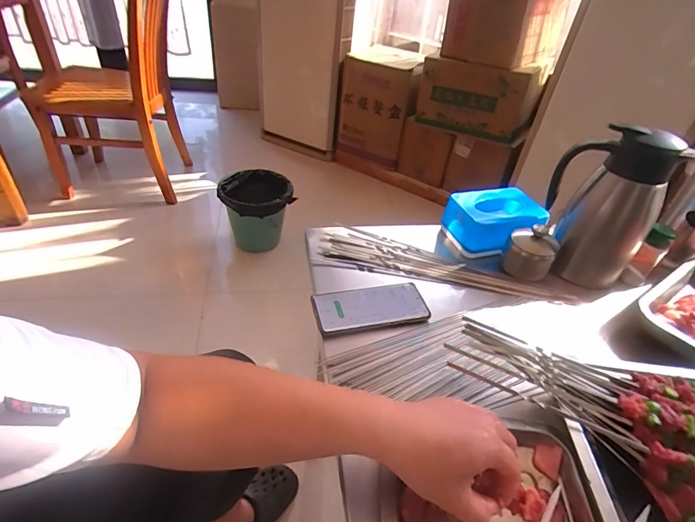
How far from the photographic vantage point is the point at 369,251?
0.703 m

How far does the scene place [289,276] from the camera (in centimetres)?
149.1

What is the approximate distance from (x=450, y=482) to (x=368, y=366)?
0.649 ft

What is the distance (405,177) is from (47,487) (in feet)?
6.275

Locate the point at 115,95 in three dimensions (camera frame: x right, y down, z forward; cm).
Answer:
(-92.6, -65.7, 158.6)

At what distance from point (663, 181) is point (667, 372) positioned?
0.903ft

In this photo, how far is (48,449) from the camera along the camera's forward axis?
0.929 feet

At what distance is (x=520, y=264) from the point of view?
681 millimetres

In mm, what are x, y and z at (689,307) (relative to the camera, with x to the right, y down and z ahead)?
(528, 72, 616)

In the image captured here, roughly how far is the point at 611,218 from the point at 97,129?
6.667 ft

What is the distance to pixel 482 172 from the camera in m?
1.863

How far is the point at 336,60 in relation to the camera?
1.813 metres

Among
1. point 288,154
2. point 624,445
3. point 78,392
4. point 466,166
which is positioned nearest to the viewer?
point 78,392

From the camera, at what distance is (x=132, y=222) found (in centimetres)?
164.2

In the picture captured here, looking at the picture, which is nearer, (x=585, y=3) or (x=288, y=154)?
(x=585, y=3)

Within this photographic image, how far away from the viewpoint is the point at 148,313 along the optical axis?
4.167 ft

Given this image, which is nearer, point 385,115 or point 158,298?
point 158,298

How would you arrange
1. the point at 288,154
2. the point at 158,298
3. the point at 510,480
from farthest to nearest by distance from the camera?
the point at 288,154 → the point at 158,298 → the point at 510,480

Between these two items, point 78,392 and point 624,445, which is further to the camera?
point 624,445

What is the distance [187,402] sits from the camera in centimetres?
35.0

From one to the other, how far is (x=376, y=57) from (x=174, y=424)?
6.199 ft

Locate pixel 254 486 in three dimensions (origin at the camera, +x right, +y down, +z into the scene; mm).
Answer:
(-202, 488, 863)

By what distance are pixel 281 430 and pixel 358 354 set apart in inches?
7.65
